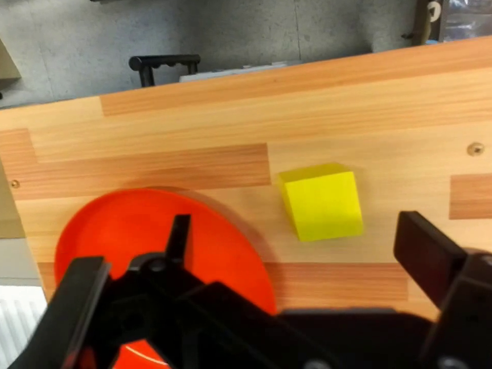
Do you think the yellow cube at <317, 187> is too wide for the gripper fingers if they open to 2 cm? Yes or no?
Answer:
yes
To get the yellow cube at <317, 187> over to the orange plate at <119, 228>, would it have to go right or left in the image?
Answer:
left
